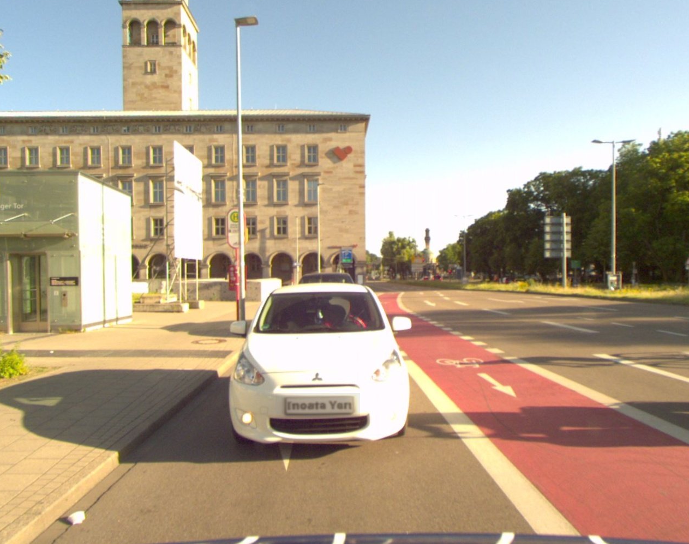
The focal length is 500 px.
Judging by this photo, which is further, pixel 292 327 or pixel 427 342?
pixel 427 342

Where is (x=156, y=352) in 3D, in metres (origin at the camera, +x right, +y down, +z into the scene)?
(-3.90, 1.68, 10.25)

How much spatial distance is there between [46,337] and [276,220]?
4528 centimetres

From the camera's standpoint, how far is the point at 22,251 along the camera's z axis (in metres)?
12.9

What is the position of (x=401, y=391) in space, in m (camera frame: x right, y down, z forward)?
(0.50, 1.06, 4.35)

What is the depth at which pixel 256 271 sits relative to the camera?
200 ft

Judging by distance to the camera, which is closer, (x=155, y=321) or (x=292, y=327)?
(x=292, y=327)

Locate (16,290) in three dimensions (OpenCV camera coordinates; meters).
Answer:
(-8.81, 0.51, 13.23)

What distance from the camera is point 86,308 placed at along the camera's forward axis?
1318 cm

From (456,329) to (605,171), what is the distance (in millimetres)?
70722

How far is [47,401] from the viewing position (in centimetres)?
640

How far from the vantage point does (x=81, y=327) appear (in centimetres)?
1291

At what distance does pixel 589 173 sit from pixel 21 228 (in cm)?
7893

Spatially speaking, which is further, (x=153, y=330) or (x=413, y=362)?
(x=153, y=330)

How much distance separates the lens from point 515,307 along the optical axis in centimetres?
2178

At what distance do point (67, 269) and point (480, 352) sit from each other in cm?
1050

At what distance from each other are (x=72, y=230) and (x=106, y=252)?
1.71 m

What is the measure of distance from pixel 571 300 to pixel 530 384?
1939cm

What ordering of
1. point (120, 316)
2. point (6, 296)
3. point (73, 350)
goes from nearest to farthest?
point (73, 350) < point (6, 296) < point (120, 316)

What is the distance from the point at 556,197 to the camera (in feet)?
254

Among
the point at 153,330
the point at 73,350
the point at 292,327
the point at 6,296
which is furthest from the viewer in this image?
the point at 153,330

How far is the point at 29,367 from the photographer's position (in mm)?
8640

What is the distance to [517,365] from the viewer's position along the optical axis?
28.5 feet
